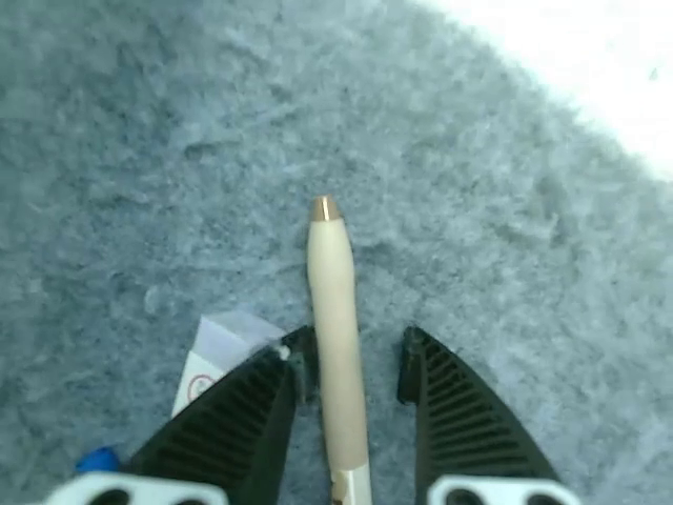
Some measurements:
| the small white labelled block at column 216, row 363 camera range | 117 millimeters. |
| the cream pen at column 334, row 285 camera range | 105 millimeters. |
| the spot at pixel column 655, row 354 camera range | 119 millimeters. |
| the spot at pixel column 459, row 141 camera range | 108 millimeters. |
